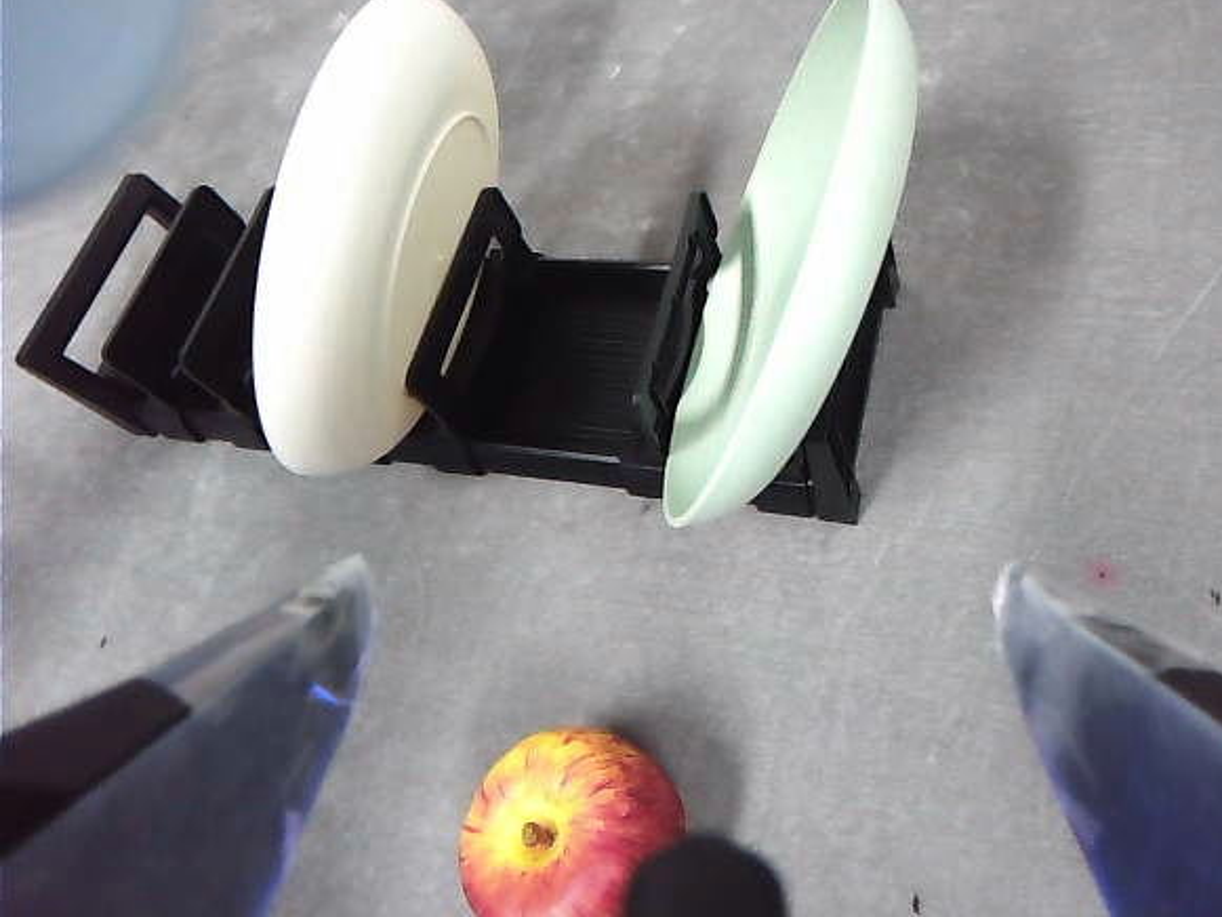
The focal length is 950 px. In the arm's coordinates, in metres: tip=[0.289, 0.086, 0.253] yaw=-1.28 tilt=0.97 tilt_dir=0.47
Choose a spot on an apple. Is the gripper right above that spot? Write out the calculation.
Apple: at (568, 812)
Spot straight below the gripper: (853, 854)
Error right in the image ≈ -0.084 m
Error up in the image ≈ 0.006 m
Image right, in the arm's axes = (cos(yaw), sin(yaw)) = (cos(-1.28), sin(-1.28)) = (0.287, -0.958)
Image up, in the arm's axes = (-sin(yaw), cos(yaw)) = (0.958, 0.287)
Move = error right * image right + error up * image up = -0.084 * (0.287, -0.958) + 0.006 * (0.958, 0.287) = (-0.018, 0.082) m
Target = tip + move = (0.289, 0.086) + (-0.018, 0.082) = (0.271, 0.168) m
Length of the move = sqrt((-0.018)^2 + 0.082^2) = 0.084 m
Lined up (within 0.02 m)? 0.084 >= 0.02, so no
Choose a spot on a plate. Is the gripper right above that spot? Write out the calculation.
Plate: at (394, 139)
Spot straight below the gripper: (853, 854)
Error right in the image ≈ -0.117 m
Error up in the image ≈ 0.195 m
Image right, in the arm's axes = (cos(yaw), sin(yaw)) = (cos(-1.28), sin(-1.28)) = (0.287, -0.958)
Image up, in the arm's axes = (-sin(yaw), cos(yaw)) = (0.958, 0.287)
Move = error right * image right + error up * image up = -0.117 * (0.287, -0.958) + 0.195 * (0.958, 0.287) = (0.153, 0.168) m
Target = tip + move = (0.289, 0.086) + (0.153, 0.168) = (0.442, 0.254) m
Length of the move = sqrt(0.153^2 + 0.168^2) = 0.227 m
Lined up (within 0.02 m)? 0.227 >= 0.02, so no
